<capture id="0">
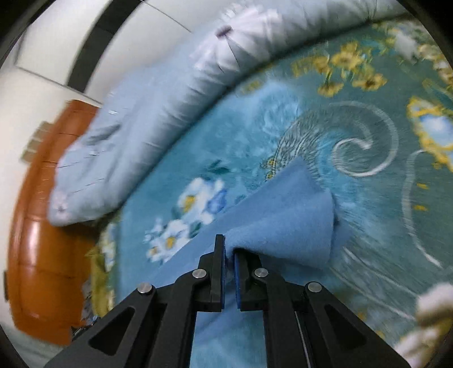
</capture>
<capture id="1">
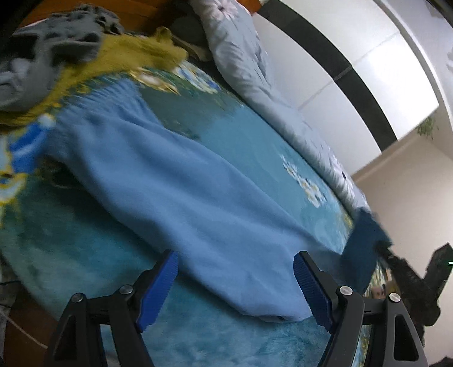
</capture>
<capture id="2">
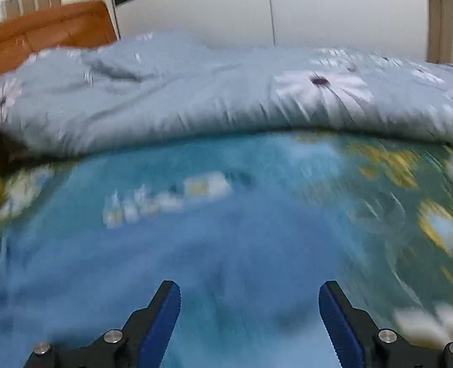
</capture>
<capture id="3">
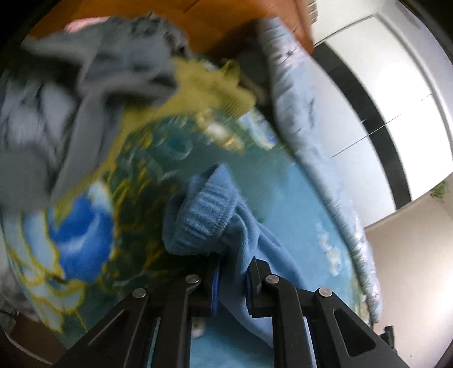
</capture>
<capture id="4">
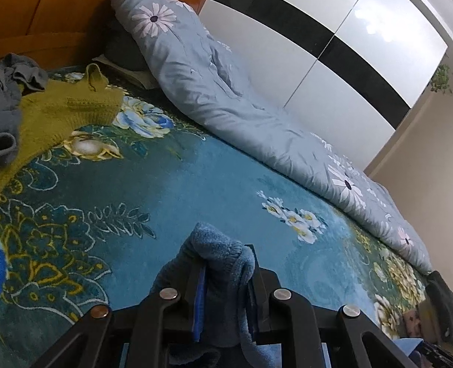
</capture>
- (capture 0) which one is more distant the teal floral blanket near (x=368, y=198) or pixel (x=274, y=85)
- pixel (x=274, y=85)
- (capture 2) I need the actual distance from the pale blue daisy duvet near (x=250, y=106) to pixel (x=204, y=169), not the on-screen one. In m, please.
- 0.153 meters
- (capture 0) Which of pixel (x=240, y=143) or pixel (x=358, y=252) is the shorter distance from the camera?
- pixel (x=358, y=252)
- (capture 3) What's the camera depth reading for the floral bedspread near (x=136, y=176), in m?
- 0.158 meters
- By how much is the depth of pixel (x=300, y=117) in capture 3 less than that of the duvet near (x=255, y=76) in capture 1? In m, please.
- 0.086 meters
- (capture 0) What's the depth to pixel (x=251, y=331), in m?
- 0.115 meters
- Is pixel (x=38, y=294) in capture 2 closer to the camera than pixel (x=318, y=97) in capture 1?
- yes
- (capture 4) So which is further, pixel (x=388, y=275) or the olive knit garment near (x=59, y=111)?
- pixel (x=388, y=275)
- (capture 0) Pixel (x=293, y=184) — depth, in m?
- 0.139 meters
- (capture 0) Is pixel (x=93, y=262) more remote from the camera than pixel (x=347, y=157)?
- yes
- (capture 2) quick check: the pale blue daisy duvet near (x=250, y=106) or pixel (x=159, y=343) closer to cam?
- pixel (x=159, y=343)
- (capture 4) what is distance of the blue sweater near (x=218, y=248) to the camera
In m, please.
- 0.091 meters
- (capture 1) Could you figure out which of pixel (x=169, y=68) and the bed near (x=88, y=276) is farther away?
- pixel (x=169, y=68)
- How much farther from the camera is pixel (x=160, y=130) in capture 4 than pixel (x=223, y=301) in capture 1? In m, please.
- 0.389 meters
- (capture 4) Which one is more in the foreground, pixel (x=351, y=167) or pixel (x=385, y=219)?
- pixel (x=385, y=219)
